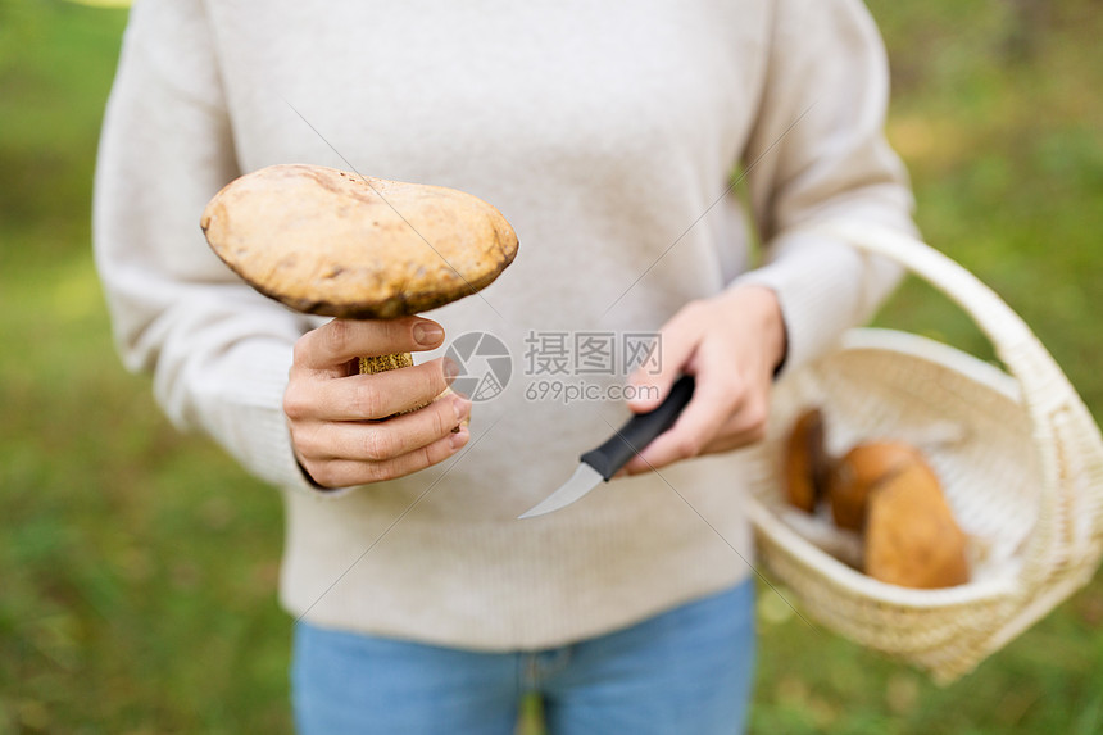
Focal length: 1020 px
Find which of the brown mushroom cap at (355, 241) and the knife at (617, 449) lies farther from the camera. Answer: the knife
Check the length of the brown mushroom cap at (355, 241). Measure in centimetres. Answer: 12.3 centimetres
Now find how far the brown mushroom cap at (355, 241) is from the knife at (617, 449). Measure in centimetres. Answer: 19.7 centimetres
